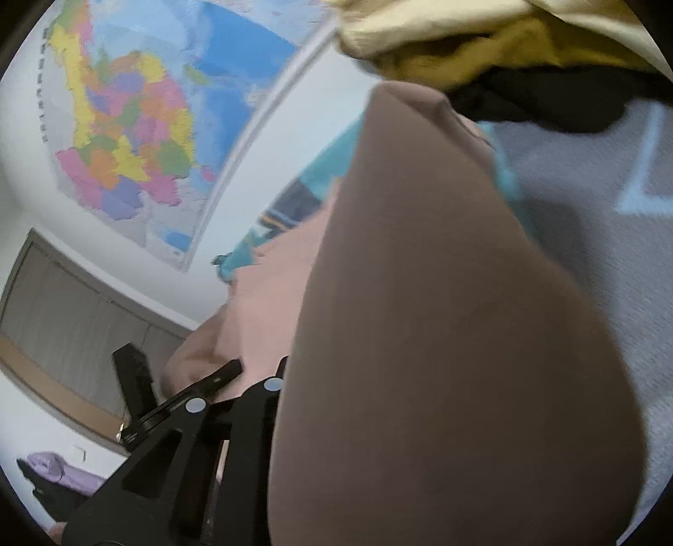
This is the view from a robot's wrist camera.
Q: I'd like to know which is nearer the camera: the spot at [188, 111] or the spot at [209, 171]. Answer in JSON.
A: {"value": "spot at [188, 111]"}
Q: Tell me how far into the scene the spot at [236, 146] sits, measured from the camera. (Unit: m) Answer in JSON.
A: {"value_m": 0.328}
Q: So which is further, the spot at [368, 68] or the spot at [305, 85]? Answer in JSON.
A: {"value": "spot at [305, 85]"}
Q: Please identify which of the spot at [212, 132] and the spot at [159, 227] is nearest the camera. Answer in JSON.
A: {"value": "spot at [212, 132]"}
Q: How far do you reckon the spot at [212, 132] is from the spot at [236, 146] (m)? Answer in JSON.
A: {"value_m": 0.046}
